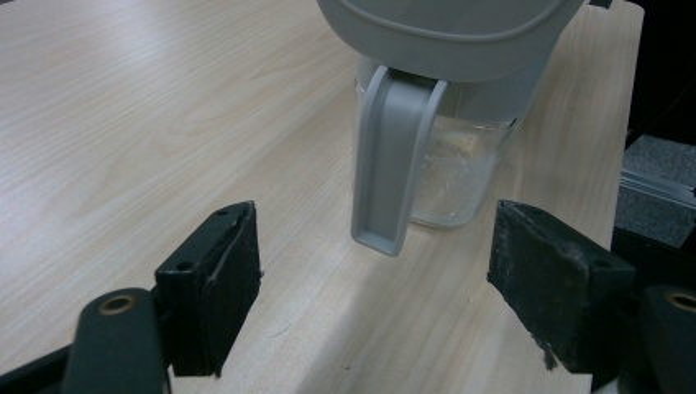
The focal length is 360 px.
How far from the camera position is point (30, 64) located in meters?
0.291

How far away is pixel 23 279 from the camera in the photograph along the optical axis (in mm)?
162

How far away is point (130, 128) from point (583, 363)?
0.877 feet

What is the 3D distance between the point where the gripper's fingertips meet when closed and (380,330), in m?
0.060

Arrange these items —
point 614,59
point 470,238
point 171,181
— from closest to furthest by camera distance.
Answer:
point 470,238
point 171,181
point 614,59

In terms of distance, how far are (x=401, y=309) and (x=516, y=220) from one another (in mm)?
83

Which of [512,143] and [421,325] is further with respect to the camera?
[512,143]

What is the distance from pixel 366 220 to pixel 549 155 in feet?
0.490

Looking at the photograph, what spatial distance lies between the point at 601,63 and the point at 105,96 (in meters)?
0.406

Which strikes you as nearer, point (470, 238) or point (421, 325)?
point (421, 325)

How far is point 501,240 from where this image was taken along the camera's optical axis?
0.311ft

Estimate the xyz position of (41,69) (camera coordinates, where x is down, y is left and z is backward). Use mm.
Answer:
(-103, 248, -286)

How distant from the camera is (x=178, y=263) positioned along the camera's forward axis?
67mm

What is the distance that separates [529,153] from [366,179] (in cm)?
14.7

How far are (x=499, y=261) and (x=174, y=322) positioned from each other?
79 millimetres

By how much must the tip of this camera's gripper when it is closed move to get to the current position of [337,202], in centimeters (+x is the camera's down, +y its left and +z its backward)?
(-0.4, 1.6, -8.3)

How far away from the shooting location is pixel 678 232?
3.013 ft

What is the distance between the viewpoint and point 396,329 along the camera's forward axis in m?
0.150

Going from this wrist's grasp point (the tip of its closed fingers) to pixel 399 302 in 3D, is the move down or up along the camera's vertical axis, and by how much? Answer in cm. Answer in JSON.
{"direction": "down", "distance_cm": 3.9}

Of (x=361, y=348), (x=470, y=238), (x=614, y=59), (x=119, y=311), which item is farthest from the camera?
(x=614, y=59)

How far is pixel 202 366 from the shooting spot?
0.225ft

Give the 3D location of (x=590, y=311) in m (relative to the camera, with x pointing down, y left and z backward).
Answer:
(0.021, -0.045, -0.066)

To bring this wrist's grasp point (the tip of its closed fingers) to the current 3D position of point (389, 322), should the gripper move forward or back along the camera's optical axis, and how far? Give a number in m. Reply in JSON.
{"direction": "forward", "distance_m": 0.038}

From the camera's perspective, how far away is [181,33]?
0.336 meters

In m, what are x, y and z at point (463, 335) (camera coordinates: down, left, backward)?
(0.058, -0.048, -0.148)

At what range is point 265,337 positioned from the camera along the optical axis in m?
0.147

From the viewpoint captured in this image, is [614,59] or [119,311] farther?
[614,59]
